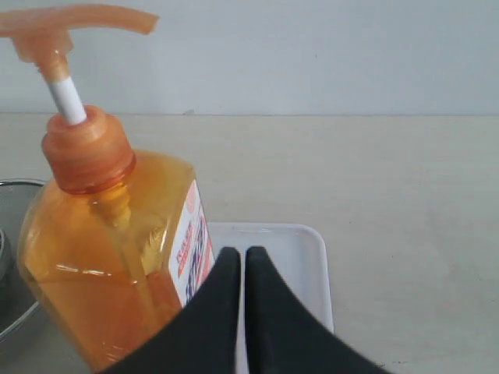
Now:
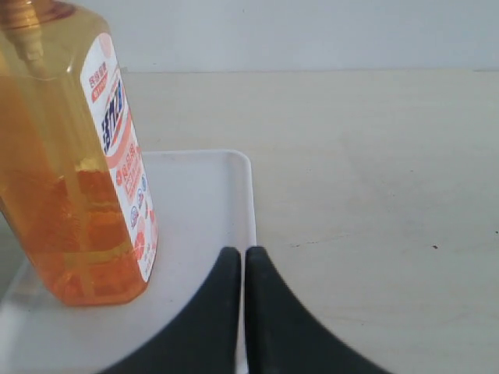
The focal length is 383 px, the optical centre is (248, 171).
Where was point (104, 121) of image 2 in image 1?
[187, 284]
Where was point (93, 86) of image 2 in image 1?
[179, 260]
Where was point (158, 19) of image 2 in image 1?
[228, 66]
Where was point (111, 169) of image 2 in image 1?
hidden
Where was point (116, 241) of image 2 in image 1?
out of view
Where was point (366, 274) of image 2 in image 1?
out of view
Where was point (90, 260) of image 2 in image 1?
out of view
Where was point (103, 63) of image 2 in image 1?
[189, 223]
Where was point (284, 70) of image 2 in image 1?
[358, 115]
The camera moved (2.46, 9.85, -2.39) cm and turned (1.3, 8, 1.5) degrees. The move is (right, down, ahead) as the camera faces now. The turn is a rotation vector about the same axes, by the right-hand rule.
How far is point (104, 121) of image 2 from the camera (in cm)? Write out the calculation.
Same point in image 1: (187, 284)
Lens distortion: small
Corrected for the turn = (187, 284) rotated by (-1.3, -8, -1.5) degrees = (133, 300)
Parallax in y = 300 - 121 = 179 px
Pixels from centre = 300 - 171 = 129 px
Depth = (focal length × move down - pixels from centre × move ahead) / parallax = (383 × 9.85 - 129 × (-2.39)) / 179 = (3772.55 - (-308.31)) / 179 = 4080.86 / 179 = 22.8 cm
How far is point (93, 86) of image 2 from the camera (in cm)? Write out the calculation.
Same point in image 1: (179, 260)
Lens distortion: small
Corrected for the turn = (179, 260) rotated by (-1.3, -8, -1.5) degrees = (124, 275)
Parallax in y = 275 - 86 = 189 px
Pixels from centre = 275 - 171 = 104 px
Depth = (focal length × move down - pixels from centre × move ahead) / parallax = (383 × 9.85 - 104 × (-2.39)) / 189 = (3772.55 - (-248.56)) / 189 = 4021.11 / 189 = 21.3 cm
